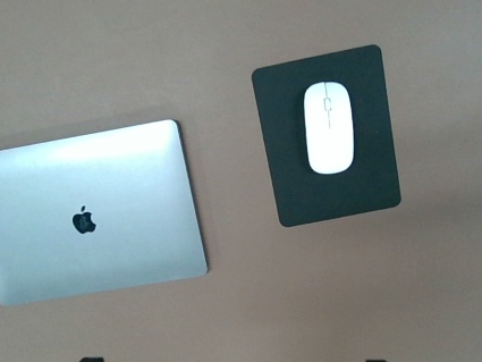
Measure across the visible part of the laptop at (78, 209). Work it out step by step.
True span: about 21.2 cm
Opposite edges: (65, 138), (94, 292)
Span in pixels = sqrt((94 - 65)^2 + (292 - 138)^2) = 157 px
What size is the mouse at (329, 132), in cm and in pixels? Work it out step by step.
True span: about 11.3 cm
Opposite edges: (325, 81), (333, 174)
Span in pixels = sqrt((333 - 325)^2 + (174 - 81)^2) = 93 px
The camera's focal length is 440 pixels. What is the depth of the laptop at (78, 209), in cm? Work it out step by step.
Depth = focal length * true span / span in pixels = 440 * 21.2 / 157 = 59.4 cm
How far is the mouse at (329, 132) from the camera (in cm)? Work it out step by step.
Depth = focal length * true span / span in pixels = 440 * 11.3 / 93 = 53.5 cm
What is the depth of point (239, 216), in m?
0.592
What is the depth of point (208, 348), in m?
0.638
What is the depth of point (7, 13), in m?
0.536
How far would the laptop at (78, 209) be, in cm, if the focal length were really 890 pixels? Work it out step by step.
Depth = focal length * true span / span in pixels = 890 * 21.2 / 157 = 120.2 cm
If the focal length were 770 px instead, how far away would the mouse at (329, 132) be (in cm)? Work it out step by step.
Depth = focal length * true span / span in pixels = 770 * 11.3 / 93 = 93.6 cm
